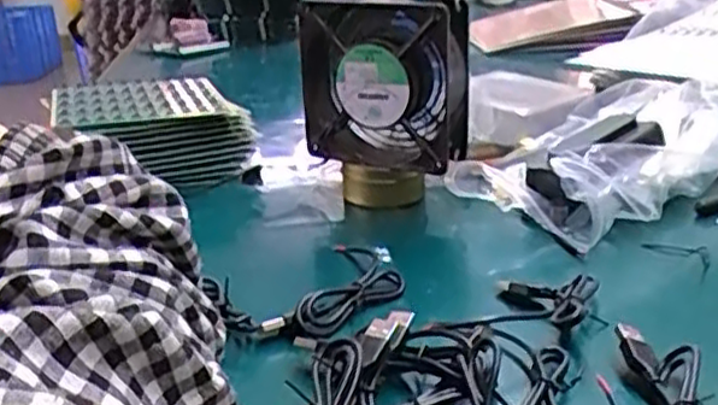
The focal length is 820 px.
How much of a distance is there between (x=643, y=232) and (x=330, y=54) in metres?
0.259

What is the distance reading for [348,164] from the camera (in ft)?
2.034

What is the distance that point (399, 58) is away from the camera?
585mm

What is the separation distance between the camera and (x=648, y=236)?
0.548m

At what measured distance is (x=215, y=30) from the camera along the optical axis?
1409 millimetres

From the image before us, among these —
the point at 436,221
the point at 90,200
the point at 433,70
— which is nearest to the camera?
the point at 90,200

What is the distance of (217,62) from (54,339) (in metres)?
1.179

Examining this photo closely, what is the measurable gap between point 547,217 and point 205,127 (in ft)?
1.046

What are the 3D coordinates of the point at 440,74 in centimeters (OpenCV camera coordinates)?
(5.9, -9.3, 59.1)

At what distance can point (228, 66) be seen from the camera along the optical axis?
4.450 feet

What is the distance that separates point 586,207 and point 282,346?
22.8 centimetres

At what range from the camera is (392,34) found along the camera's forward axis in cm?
58.5

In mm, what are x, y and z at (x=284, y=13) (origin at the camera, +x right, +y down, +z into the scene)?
(-123, -313, 1357)

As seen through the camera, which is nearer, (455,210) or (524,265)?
(524,265)

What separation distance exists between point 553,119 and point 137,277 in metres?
0.529

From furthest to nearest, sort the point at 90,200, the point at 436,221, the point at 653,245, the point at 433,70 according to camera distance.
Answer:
the point at 436,221, the point at 433,70, the point at 653,245, the point at 90,200

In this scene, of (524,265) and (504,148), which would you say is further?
(504,148)

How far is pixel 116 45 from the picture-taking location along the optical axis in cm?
259.1

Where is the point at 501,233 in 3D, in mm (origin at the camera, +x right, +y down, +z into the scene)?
(106, 23, 605)

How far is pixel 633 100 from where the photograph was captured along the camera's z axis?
68.2 centimetres

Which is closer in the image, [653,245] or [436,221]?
[653,245]

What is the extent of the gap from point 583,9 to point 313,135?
114.4 cm

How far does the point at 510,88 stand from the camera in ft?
2.635
